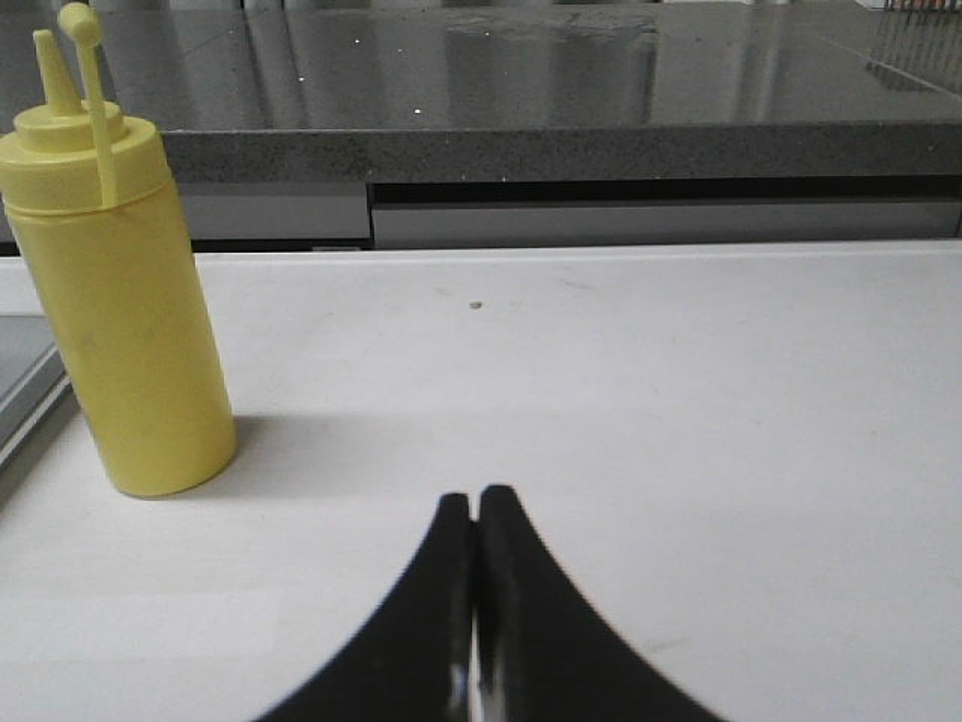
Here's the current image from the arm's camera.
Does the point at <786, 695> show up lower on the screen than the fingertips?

Yes.

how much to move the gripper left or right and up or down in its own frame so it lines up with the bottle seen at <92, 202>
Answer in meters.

You'd move 0.143 m left and 0.024 m up.

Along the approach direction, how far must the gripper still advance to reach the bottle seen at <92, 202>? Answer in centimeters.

That'd be 17.2 cm.

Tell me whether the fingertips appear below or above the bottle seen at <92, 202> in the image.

In the image, the fingertips are below the bottle seen at <92, 202>.

